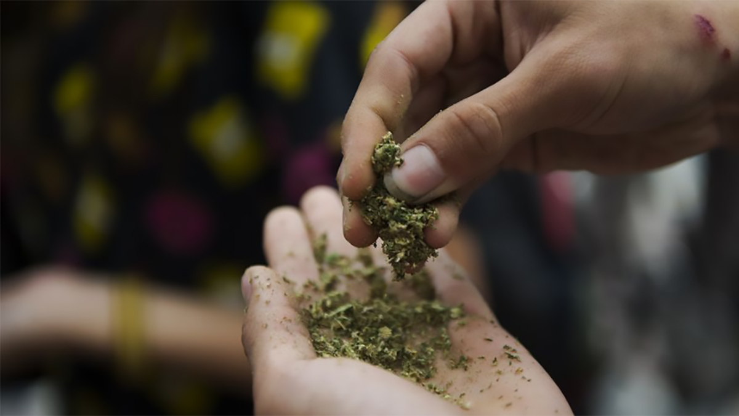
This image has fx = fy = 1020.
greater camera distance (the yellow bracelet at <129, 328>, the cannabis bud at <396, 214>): yellow bracelet
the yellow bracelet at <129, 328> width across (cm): 1.5
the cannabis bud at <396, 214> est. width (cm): 2.4
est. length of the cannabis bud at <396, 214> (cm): 4.5
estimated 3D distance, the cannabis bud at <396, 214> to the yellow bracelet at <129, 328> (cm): 21.6
